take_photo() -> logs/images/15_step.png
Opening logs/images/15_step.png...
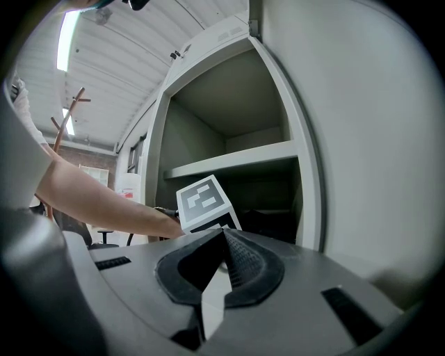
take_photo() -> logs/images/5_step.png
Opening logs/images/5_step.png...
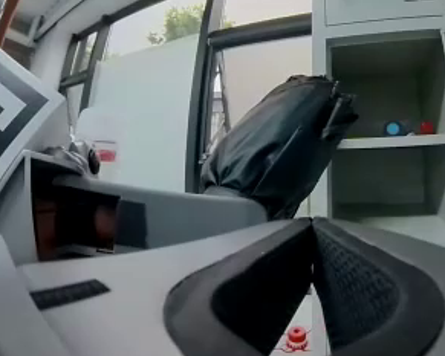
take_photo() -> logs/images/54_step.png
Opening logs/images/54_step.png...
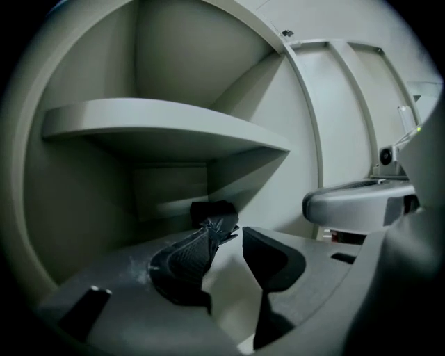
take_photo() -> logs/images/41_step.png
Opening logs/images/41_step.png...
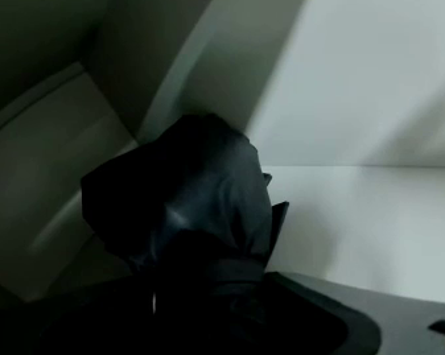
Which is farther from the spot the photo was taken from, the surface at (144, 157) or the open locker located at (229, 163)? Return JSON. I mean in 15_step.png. {"value": "surface at (144, 157)"}
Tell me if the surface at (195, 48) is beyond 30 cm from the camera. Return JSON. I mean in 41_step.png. {"value": false}
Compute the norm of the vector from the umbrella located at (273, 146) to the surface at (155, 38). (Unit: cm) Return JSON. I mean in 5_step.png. {"value_cm": 224.3}
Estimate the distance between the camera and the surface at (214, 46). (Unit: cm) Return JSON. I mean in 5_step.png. {"value_cm": 145.7}
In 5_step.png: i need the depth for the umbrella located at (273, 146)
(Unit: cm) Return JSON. {"value_cm": 14.7}
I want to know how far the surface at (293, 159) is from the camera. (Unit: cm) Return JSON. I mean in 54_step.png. {"value_cm": 16.7}
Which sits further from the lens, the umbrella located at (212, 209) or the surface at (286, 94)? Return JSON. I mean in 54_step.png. {"value": "umbrella located at (212, 209)"}
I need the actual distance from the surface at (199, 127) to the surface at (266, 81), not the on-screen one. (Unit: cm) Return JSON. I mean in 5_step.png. {"value_cm": 51.8}
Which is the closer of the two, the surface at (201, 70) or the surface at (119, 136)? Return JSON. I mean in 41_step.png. {"value": "surface at (201, 70)"}
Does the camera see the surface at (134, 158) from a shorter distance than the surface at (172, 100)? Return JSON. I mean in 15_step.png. {"value": false}
